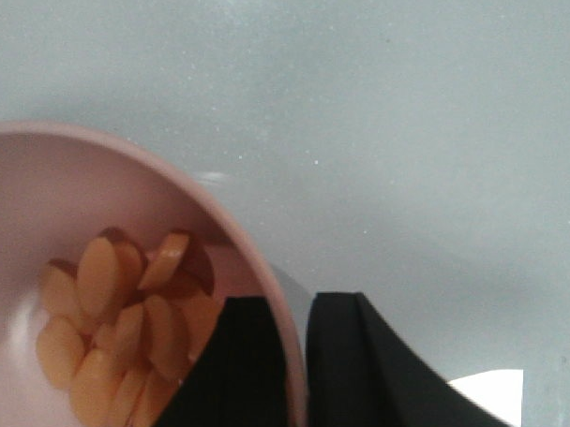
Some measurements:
Input: What's the depth of point 77,299 in this frame?
Output: Point 77,299 appears at a camera distance of 6.2 in.
Input: Can you estimate how far point 464,265 is from point 77,299?
Output: Point 77,299 and point 464,265 sit about 5.1 in from each other.
Input: Compute the norm of the vector from point 19,416 to point 239,22.
Output: The distance separating point 19,416 and point 239,22 is roughly 6.3 in.
Input: I'm wondering how far point 164,235 is from point 376,51.
Output: The estimated distance from point 164,235 to point 376,51 is 3.8 in.
